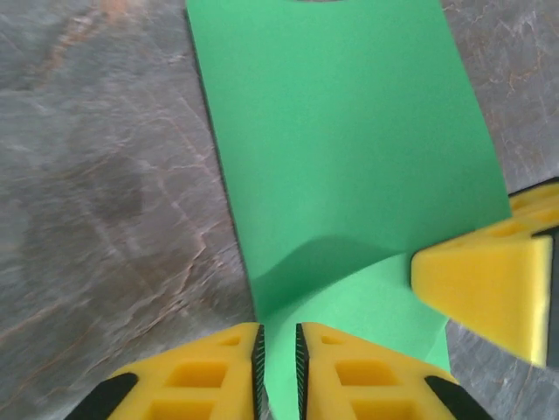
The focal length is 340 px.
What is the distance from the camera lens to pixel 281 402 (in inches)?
4.91

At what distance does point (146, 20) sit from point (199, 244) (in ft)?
0.222

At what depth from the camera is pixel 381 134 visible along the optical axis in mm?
134

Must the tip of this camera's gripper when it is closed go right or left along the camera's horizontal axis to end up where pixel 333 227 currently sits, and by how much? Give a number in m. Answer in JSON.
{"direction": "right", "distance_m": 0.020}

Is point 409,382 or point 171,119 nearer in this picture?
point 409,382

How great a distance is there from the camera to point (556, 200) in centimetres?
11.2

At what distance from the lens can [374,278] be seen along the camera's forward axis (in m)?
0.133

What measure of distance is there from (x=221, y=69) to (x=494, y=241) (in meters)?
0.098

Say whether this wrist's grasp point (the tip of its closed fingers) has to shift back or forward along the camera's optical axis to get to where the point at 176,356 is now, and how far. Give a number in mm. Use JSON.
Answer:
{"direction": "back", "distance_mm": 23}

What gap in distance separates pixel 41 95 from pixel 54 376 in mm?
74

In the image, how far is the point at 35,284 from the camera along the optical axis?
8.9 centimetres

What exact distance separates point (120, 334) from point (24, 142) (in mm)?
58

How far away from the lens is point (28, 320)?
0.089 metres

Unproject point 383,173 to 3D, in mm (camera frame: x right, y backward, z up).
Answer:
(43, -135, 15)

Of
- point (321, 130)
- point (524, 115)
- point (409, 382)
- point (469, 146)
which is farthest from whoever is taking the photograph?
point (524, 115)

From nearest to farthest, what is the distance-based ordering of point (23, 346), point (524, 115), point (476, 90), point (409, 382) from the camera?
point (409, 382) < point (23, 346) < point (476, 90) < point (524, 115)

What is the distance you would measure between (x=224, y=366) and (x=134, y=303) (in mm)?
45

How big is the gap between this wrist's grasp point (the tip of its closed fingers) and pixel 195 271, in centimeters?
3.4

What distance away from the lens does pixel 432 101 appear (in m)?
0.144

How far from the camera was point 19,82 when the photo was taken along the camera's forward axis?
85mm

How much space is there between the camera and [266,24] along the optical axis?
114mm

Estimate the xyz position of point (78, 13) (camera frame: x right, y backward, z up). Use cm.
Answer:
(-5.2, -9.0, 5.2)

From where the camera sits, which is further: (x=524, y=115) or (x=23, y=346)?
(x=524, y=115)

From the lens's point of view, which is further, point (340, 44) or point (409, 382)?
point (340, 44)

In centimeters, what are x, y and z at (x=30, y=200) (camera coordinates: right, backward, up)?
(-6.3, -8.7, 0.3)

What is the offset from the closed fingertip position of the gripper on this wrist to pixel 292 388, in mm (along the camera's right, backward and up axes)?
(5, -32, -31)

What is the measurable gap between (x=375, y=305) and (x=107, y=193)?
0.337 ft
